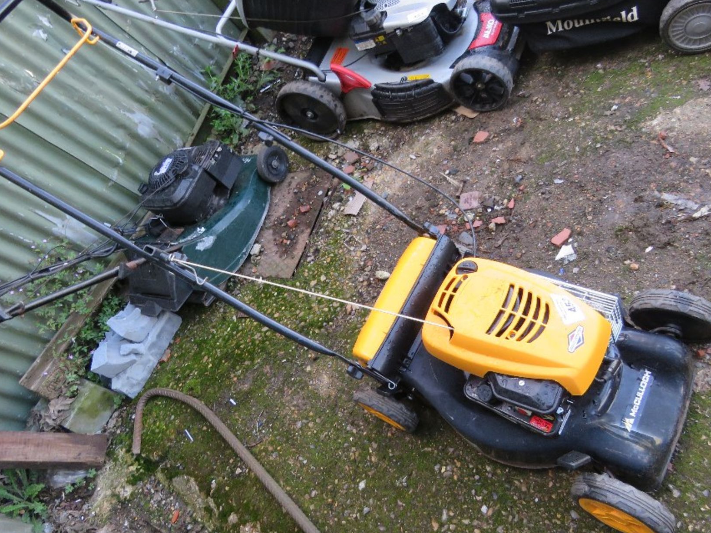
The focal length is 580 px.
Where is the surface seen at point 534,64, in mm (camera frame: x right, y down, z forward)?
(1099, -1242, 3515)

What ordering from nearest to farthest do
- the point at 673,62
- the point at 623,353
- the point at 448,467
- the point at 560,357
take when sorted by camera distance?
the point at 560,357 → the point at 623,353 → the point at 448,467 → the point at 673,62

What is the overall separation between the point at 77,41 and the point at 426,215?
2398mm

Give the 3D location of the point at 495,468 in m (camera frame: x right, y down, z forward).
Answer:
(0.58, 0.83, 2.38)

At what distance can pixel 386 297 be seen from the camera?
2311mm

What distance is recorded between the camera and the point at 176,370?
345cm

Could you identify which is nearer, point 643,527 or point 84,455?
point 643,527

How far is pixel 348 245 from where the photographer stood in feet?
11.1

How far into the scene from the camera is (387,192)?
11.5 feet

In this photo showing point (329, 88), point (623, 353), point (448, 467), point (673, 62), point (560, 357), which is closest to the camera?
point (560, 357)

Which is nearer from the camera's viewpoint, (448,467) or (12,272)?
(448,467)

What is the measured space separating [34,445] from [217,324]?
1.14m

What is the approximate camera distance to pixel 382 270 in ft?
10.4

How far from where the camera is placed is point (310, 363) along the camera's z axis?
3.07 meters

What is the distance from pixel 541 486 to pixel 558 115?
199cm

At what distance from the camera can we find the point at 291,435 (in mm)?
2888

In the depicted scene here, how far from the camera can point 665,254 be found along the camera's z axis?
8.28 ft

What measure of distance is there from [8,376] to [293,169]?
214cm

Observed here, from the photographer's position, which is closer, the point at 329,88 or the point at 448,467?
the point at 448,467

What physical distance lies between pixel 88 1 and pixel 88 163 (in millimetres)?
955

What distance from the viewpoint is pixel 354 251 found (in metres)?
3.35

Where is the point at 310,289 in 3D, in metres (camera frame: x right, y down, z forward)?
(-0.26, 0.13, 3.34)

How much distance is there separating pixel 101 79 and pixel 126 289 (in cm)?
135
